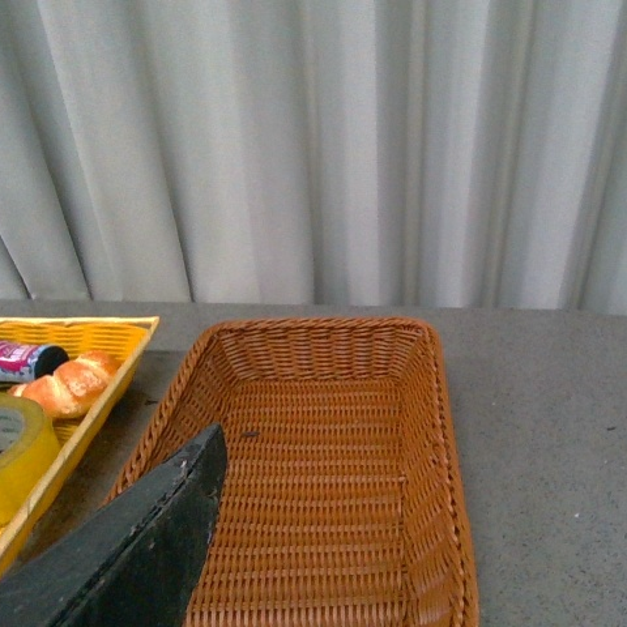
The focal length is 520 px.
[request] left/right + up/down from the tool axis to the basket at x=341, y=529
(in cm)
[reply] Left 4.4 centimeters, down 27.2 centimeters
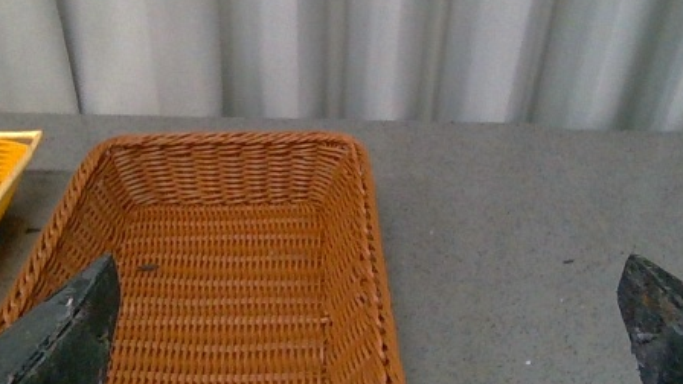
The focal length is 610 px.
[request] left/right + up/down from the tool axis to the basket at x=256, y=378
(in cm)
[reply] Left 4.2 centimeters, down 27.2 centimeters
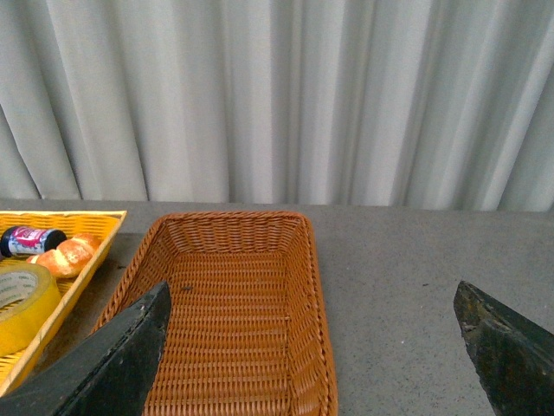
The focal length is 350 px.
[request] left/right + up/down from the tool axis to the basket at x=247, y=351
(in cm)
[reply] Left 4.4 centimeters, down 27.2 centimeters
